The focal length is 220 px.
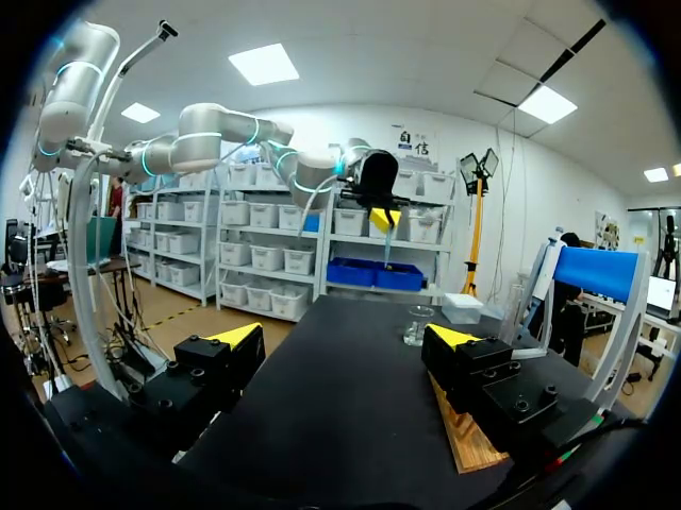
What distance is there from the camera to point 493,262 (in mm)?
2272

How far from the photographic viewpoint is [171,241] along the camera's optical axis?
7.443 ft

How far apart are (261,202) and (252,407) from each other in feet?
8.494

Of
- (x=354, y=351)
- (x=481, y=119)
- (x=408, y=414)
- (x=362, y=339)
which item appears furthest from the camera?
(x=481, y=119)

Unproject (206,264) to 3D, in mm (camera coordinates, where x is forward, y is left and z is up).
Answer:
(2371, 1687, -190)

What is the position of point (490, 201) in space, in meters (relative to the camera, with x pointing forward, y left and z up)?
(2.246, -1.734, 0.565)

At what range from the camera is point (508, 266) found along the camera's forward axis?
7.440 ft

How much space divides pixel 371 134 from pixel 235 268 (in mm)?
2130

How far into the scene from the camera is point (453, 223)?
1870mm

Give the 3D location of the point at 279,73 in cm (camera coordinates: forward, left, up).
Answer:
(176.0, 69.3, 184.1)

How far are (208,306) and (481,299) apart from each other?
3243 mm

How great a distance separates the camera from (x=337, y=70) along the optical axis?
176.7cm

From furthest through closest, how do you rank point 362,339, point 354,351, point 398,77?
point 398,77 → point 362,339 → point 354,351

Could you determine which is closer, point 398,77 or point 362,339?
point 362,339

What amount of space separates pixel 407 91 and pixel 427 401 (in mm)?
2689

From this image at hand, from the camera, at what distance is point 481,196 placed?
169.5 cm

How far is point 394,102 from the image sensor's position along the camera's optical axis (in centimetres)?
227.0

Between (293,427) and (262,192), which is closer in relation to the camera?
(293,427)

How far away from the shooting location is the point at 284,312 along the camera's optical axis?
6.750ft

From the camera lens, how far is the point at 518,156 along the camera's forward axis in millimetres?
2162

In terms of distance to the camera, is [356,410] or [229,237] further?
[229,237]

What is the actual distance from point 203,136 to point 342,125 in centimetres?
236.7

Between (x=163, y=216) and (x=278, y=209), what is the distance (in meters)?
1.778
